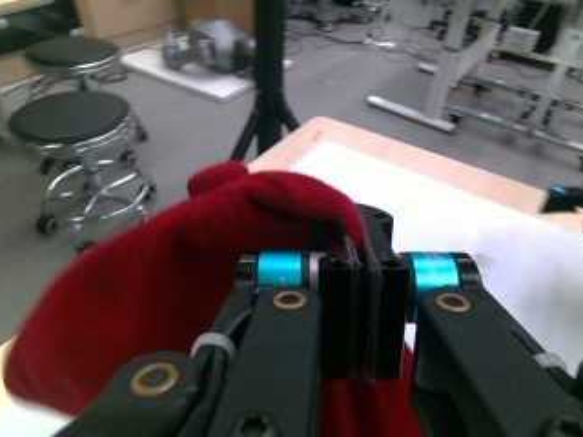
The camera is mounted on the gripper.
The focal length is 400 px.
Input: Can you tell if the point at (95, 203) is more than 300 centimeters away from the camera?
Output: no
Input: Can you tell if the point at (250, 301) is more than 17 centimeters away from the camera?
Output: no
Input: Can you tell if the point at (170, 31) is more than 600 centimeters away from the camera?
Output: no
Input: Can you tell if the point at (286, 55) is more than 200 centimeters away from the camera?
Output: yes
